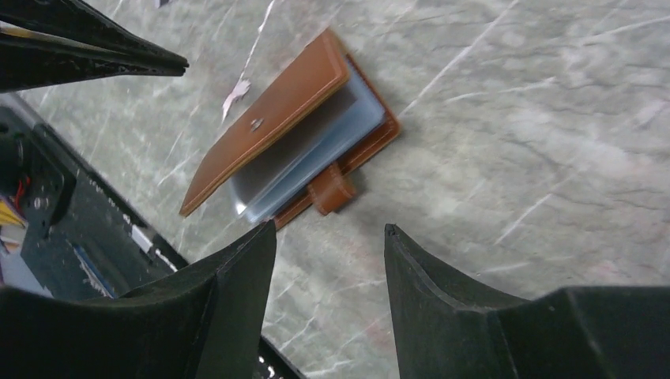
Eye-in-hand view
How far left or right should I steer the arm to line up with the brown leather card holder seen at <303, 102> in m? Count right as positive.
-0.010

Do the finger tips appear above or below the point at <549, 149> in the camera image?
below

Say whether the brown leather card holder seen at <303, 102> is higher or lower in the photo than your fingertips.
higher

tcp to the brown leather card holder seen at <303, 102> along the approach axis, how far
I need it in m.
0.034

